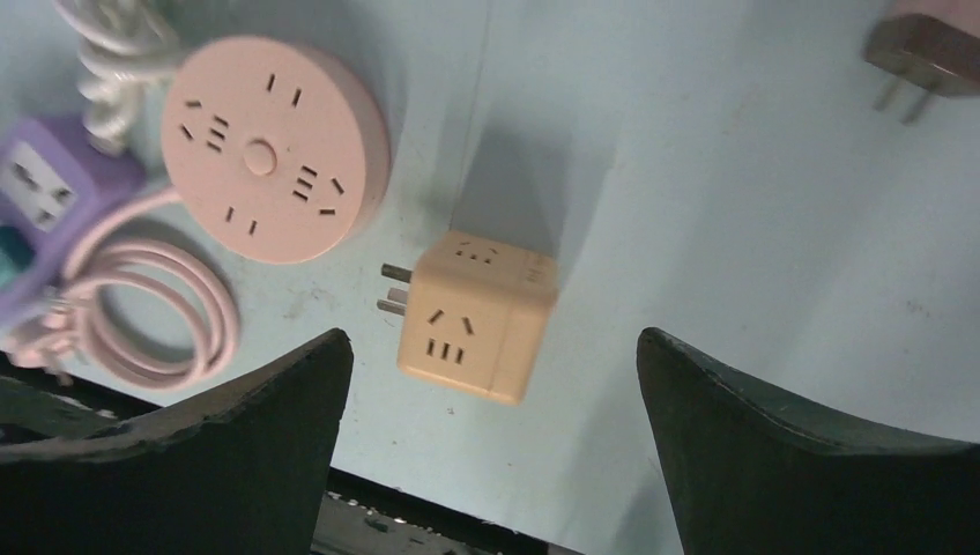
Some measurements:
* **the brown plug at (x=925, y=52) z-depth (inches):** 6.7
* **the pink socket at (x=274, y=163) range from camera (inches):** 8.7
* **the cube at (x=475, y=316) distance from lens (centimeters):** 19.9
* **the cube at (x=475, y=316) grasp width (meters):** 0.057
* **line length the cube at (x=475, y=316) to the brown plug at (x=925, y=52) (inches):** 7.3
